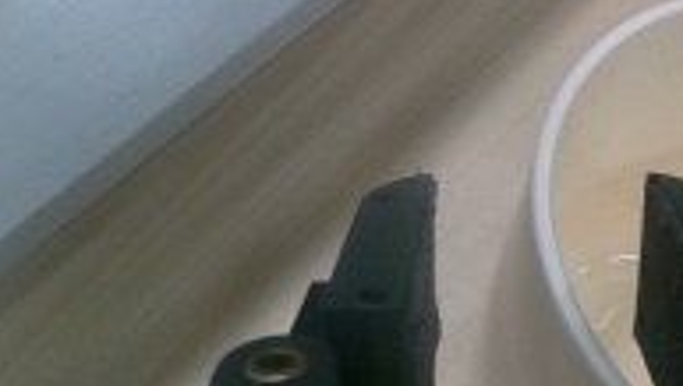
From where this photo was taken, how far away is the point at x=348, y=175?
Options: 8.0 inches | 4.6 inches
8.0 inches
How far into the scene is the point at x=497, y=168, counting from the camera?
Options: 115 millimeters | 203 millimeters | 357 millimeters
203 millimeters
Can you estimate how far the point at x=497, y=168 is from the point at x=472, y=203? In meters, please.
0.013 meters
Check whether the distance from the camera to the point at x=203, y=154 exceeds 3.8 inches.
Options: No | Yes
Yes
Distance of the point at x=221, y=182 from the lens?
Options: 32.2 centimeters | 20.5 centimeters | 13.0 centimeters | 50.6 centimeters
20.5 centimeters
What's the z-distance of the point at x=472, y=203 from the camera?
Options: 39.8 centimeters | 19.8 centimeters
19.8 centimeters
